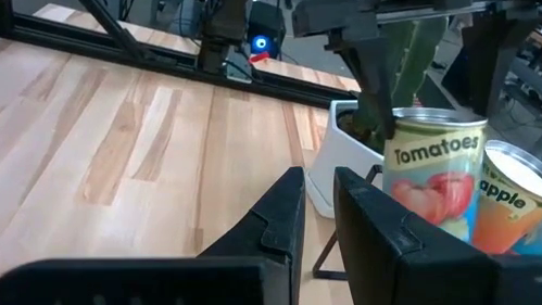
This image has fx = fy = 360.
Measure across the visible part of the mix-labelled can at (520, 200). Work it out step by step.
True size ≈ 7.6 cm
Opposite edges: (514, 244), (527, 153)
Size in the image = √((527 − 514)² + (244 − 153)²) = 92 px
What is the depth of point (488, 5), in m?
0.237
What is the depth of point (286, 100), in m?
0.754
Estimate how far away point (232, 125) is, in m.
0.620
